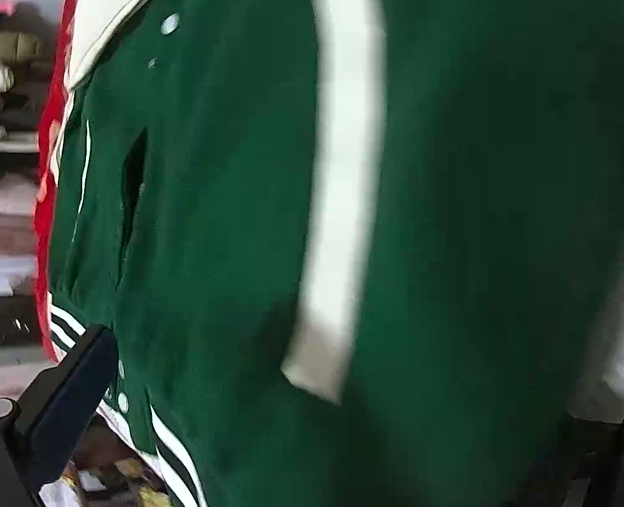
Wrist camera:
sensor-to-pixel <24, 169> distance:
112.2 centimetres.
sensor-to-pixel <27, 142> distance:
106.3 centimetres.
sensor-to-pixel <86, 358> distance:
8.3 centimetres.
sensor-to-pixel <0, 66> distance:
90.0 centimetres.
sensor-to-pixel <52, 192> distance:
52.6 centimetres.
